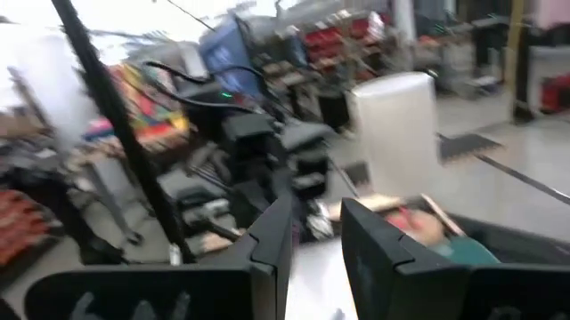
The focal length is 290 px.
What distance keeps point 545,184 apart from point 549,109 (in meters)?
1.575

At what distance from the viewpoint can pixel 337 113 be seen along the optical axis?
382.7 centimetres

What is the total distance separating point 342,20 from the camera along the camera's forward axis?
11.238ft

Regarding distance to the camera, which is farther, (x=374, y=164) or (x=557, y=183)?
(x=557, y=183)

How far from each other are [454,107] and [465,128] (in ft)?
2.297

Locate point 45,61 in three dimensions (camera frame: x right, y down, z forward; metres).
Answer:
(-2.098, -0.857, 2.465)

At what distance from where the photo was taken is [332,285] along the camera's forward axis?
651 millimetres

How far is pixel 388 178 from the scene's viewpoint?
631 mm

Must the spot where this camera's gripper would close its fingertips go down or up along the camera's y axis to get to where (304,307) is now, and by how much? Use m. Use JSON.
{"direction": "down", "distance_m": 0.299}

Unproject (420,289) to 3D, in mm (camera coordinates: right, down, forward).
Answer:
(25, 24, 53)

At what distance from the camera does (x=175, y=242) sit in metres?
0.827

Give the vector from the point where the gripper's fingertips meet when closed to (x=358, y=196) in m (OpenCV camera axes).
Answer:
(0.214, 0.098, 0.815)

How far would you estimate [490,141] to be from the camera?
273.7 cm

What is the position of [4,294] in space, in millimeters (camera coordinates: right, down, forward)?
(-2227, 1051, 2244)

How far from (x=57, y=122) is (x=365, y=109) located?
299.6 cm

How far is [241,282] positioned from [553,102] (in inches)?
162.91

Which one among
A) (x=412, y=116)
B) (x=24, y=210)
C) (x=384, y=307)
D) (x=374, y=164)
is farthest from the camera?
(x=24, y=210)

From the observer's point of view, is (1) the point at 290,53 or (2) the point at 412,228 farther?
(1) the point at 290,53

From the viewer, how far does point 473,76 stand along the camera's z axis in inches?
155.97

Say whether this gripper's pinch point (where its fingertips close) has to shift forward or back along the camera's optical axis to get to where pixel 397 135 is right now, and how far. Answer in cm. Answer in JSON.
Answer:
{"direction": "forward", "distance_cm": 46.1}

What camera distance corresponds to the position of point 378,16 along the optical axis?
358.6 centimetres

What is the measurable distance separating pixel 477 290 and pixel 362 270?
0.139 ft

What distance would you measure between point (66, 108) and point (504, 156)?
3920 millimetres

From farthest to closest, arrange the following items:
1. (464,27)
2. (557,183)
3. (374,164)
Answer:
(464,27) > (557,183) > (374,164)

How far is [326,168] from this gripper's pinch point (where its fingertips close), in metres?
0.234

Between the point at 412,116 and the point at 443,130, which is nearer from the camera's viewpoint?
the point at 412,116

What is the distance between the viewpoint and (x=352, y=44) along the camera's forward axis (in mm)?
3601
